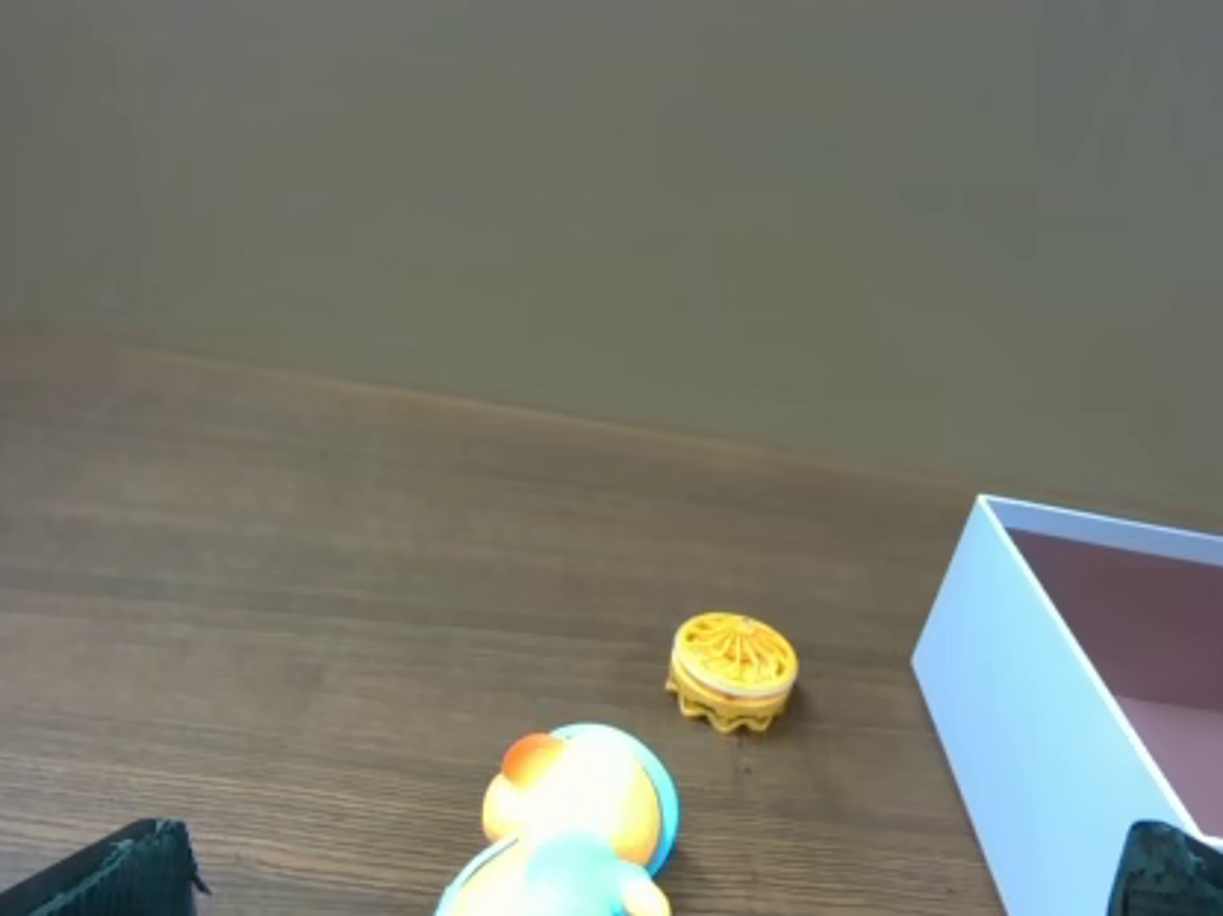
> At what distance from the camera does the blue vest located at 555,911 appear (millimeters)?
234 millimeters
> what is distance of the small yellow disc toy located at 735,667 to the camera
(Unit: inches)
15.0 inches
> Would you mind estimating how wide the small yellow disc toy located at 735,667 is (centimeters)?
4.9 centimeters
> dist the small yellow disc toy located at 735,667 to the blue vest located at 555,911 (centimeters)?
16.1 centimeters
